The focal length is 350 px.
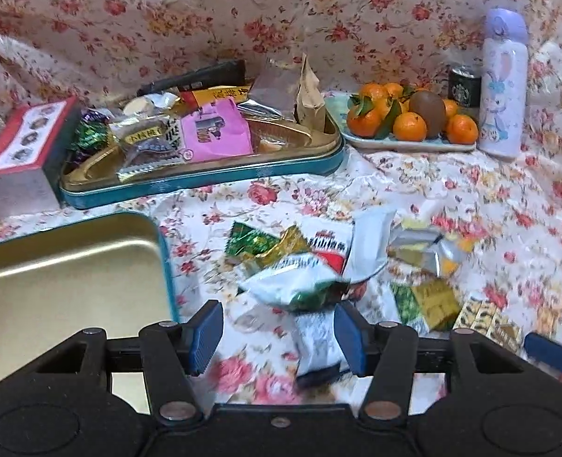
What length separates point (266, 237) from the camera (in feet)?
0.865

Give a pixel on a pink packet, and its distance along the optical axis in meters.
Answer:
(215, 132), 0.333 meters

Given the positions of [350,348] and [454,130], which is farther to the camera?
[454,130]

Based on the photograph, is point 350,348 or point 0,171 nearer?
point 350,348

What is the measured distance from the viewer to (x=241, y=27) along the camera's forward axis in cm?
37.9

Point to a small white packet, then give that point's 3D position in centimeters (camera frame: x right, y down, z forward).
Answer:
(318, 342), at (2.3, 6.9, 20.0)

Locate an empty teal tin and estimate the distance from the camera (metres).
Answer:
(45, 249), 0.257 metres

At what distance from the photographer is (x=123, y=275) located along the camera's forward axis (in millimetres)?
259

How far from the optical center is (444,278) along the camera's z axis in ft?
0.763

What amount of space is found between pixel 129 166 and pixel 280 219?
0.484 ft

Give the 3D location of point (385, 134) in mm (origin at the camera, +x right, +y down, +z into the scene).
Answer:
(123, -111, 386)

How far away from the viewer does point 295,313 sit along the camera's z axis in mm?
216

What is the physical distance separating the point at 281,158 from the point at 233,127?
6.0cm

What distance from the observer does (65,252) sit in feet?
0.869

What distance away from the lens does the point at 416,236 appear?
268mm

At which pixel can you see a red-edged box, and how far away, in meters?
(22,151), 0.288 meters

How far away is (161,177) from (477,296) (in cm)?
29.6

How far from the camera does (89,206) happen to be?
307 mm

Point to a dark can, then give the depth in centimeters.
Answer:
[465,83], 39.5 centimeters

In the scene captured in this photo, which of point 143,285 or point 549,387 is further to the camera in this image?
point 143,285

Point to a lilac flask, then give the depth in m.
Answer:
(503, 86), 0.339 m

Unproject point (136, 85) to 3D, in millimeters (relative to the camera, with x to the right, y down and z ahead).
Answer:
(-203, -200, 430)

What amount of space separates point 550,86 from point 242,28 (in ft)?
1.376
